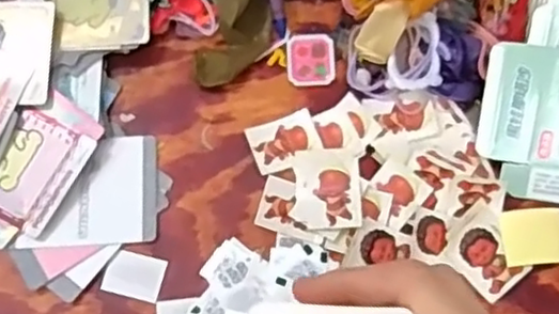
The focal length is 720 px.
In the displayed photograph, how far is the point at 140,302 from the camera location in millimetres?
392

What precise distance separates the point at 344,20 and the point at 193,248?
0.163 metres

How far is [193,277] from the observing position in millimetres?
395

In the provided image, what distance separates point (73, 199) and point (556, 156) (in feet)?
0.887

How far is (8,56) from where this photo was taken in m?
0.417

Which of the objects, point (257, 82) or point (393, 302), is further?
point (257, 82)

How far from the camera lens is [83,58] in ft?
1.388

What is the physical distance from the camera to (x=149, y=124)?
422 mm

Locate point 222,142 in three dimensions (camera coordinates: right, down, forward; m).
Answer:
(-0.033, -0.008, 0.419)

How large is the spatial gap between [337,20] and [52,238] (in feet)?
0.694

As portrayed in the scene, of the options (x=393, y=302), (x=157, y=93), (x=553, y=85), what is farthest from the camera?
(x=157, y=93)

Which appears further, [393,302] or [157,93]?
[157,93]

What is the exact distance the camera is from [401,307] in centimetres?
27.1

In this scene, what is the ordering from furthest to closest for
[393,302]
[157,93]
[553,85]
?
[157,93] > [553,85] > [393,302]

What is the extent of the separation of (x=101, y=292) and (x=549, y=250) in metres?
0.245

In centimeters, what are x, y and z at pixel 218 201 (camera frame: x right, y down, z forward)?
(-3.5, 2.5, 40.9)

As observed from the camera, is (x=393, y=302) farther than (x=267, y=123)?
No

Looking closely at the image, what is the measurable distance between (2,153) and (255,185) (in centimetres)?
14.4

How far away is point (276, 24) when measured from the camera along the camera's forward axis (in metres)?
0.433

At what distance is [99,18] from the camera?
0.428 metres

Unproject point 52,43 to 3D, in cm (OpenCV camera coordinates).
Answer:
(-13.3, -6.7, 42.0)

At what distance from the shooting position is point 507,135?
39.7cm

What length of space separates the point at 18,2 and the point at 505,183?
0.981 feet
